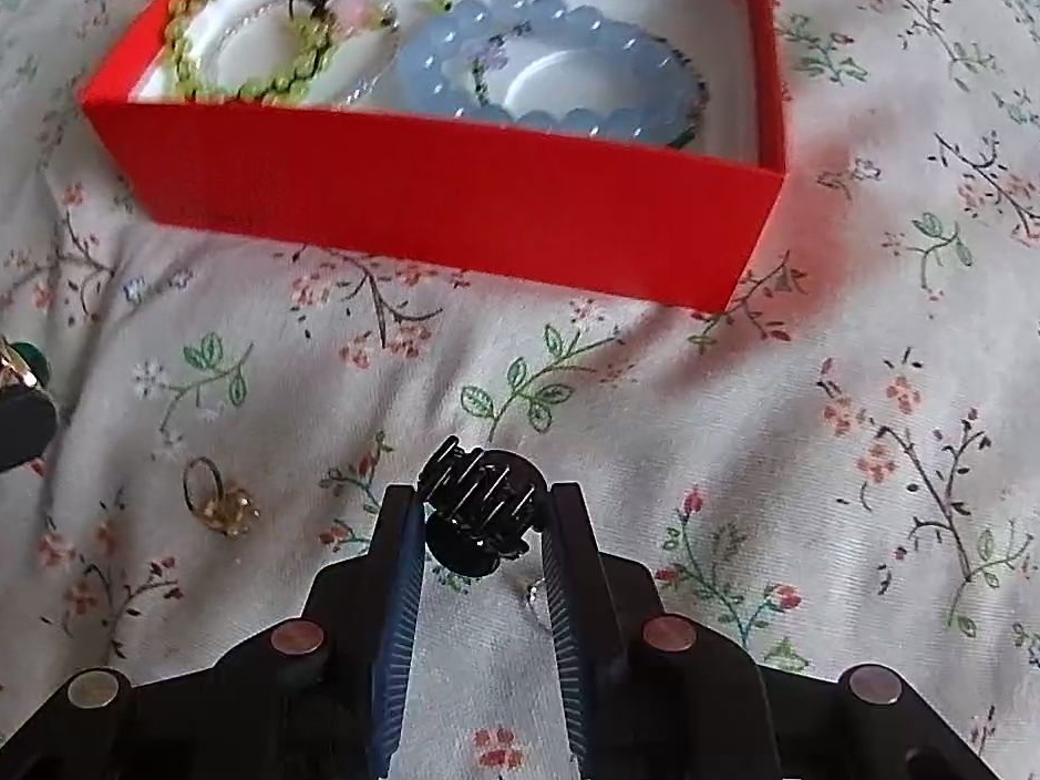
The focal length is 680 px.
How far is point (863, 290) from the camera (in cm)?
16.9
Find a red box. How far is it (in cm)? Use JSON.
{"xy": [442, 184], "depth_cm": 15.6}
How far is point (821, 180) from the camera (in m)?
0.193
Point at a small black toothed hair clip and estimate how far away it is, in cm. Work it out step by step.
Position in the image: (477, 494)
Endpoints: (461, 576), (495, 449)
Span in pixels = √((495 - 461)² + (576 - 449)²) = 131 px
Real span ≈ 2.5 cm
Depth = focal length × real span / span in pixels = 680 × 2.5 / 131 = 13.0 cm
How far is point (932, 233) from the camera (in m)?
0.177
